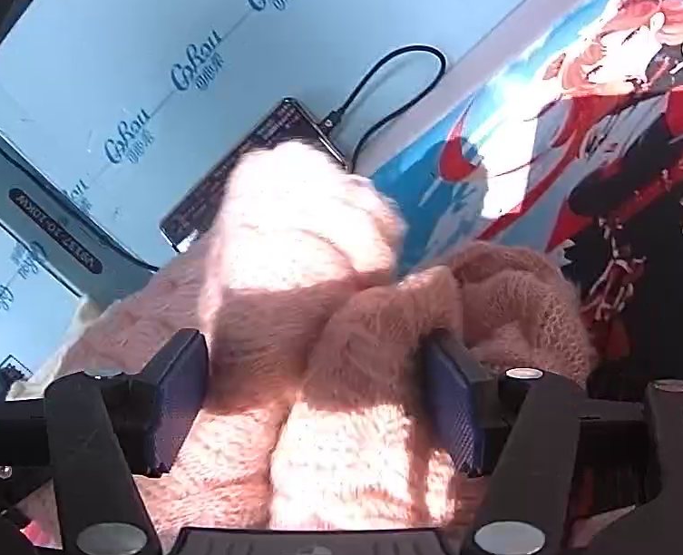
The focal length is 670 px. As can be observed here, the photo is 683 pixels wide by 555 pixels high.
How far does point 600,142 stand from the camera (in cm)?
25.4

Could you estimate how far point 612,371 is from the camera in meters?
0.18

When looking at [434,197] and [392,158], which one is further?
[392,158]

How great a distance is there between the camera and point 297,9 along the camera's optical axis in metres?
0.48

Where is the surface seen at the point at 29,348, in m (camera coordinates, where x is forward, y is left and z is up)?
(0.716, 0.353, -0.090)

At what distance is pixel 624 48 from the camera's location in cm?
28.6

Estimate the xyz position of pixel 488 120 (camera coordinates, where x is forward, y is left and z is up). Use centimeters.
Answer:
(36.5, -8.2, 8.6)

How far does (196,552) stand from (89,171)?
1.802ft

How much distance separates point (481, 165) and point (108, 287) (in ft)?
1.44

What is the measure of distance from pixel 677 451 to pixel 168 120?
0.51m

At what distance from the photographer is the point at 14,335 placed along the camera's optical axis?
710mm

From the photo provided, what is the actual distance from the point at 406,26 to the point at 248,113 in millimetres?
142

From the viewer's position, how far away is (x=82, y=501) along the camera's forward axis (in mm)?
65

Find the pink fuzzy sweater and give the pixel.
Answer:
(321,303)

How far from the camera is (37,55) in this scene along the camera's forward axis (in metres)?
0.51

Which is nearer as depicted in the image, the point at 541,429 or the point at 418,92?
the point at 541,429

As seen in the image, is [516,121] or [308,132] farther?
[308,132]

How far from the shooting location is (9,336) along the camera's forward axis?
713 millimetres
